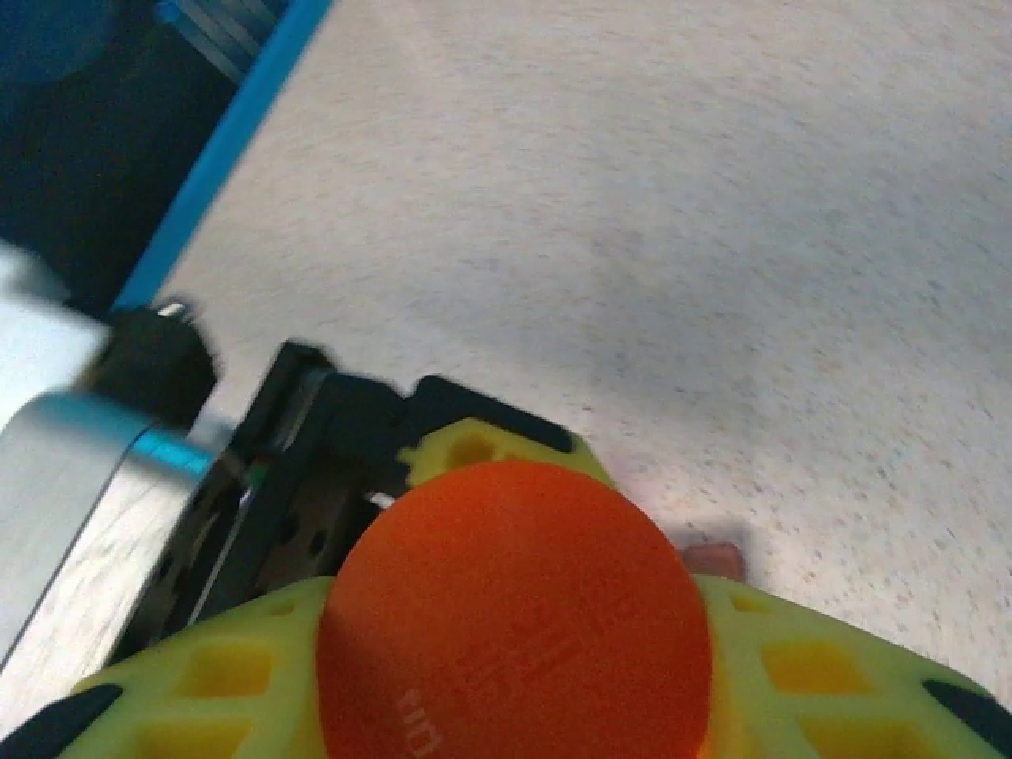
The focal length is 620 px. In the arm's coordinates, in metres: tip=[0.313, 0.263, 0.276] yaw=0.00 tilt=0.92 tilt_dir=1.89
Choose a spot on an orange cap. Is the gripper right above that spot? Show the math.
Orange cap: pixel (514, 625)
Where the gripper would land: (517, 615)
Offset right in the picture ≈ 0.010 m
Offset up in the picture ≈ -0.002 m
Picture right, in the arm's axes = (cos(yaw), sin(yaw)) = (cos(0.00), sin(0.00)) = (1.000, 0.000)
Picture up, in the arm's axes = (-sin(yaw), cos(yaw)) = (0.000, 1.000)
Move = offset right × picture right + offset up × picture up = 0.010 × (1.000, 0.000) + (-0.002) × (0.000, 1.000) = (0.010, -0.002) m
New position = tip + move = (0.313, 0.263) + (0.010, -0.002) = (0.323, 0.261) m
Distance to move = √(0.010² + (-0.002)²) = 0.010 m
Lined up (within 0.02 m)? 0.010 < 0.02, so yes
